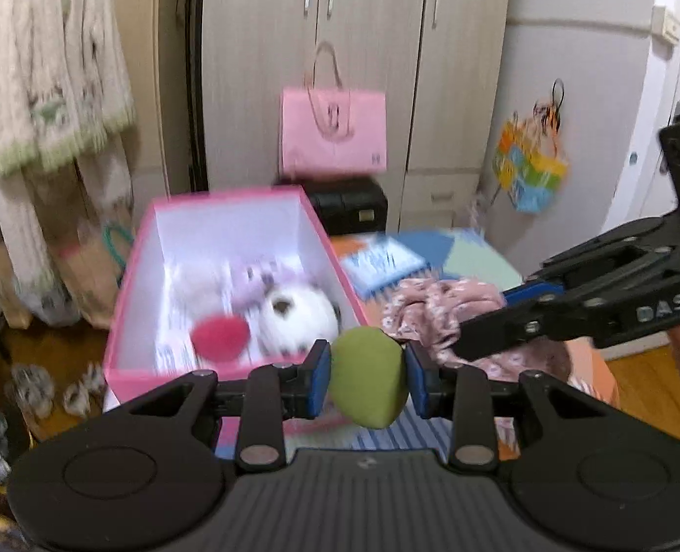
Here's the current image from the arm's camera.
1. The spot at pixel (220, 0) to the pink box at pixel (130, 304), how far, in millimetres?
964 mm
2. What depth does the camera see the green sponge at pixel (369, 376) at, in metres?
0.149 m
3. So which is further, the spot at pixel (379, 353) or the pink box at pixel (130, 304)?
the pink box at pixel (130, 304)
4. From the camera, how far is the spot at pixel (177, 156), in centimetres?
121.2 cm
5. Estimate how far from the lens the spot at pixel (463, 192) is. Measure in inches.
55.3 in
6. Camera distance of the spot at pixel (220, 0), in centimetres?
78.8 cm
